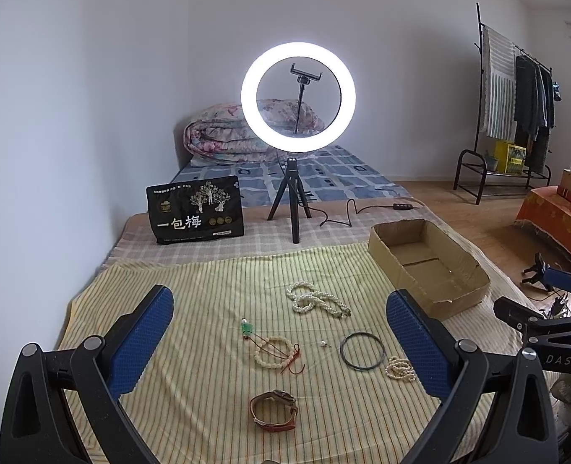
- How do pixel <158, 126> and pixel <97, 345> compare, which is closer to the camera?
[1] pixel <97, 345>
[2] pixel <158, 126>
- 1
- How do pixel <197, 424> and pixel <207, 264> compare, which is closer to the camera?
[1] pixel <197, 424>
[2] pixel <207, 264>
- 1
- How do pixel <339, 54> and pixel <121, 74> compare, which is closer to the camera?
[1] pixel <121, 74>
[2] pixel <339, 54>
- 1
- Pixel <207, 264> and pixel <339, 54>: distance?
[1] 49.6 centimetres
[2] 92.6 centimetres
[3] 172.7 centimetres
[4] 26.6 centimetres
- 3
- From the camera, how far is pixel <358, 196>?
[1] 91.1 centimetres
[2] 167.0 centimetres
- 1
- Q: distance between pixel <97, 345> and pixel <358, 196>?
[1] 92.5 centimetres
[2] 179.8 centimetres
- 1
